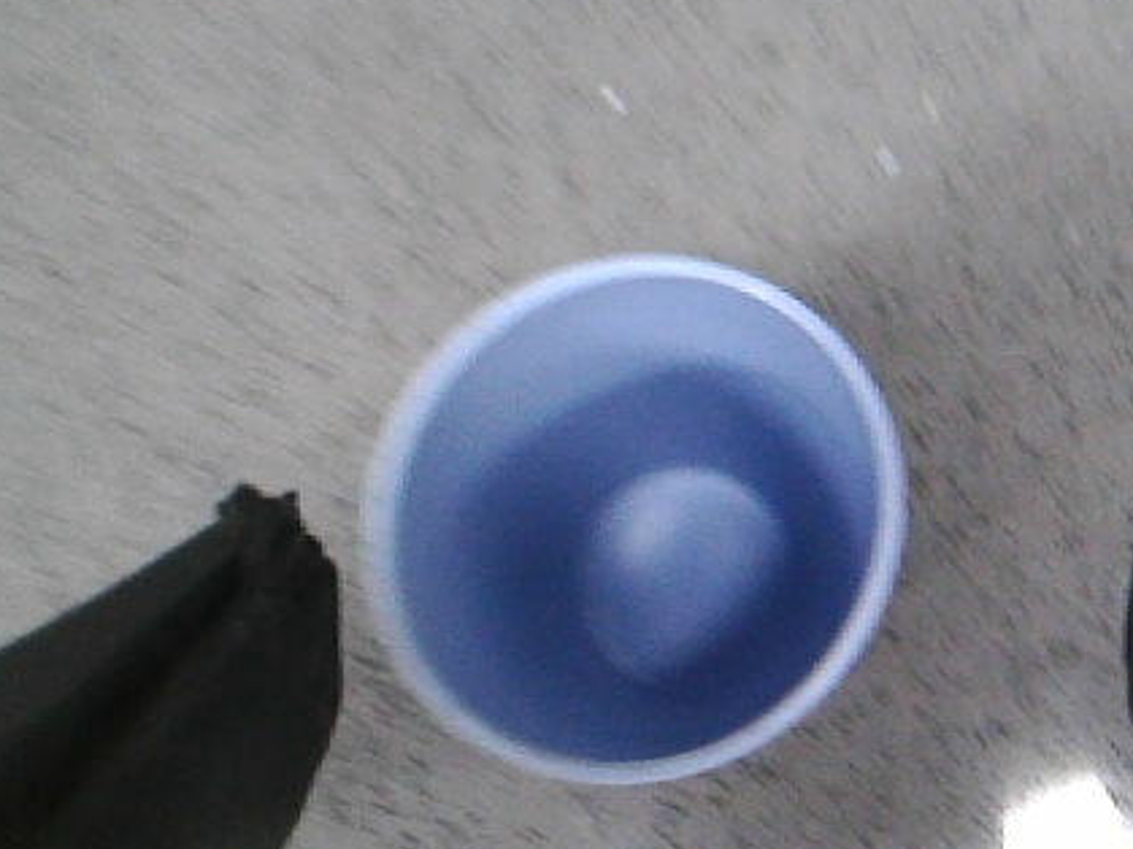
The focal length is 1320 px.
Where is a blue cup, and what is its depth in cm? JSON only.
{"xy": [639, 477], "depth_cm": 29.8}
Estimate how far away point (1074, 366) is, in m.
0.306
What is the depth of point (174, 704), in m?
0.079
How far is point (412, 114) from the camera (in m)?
0.329
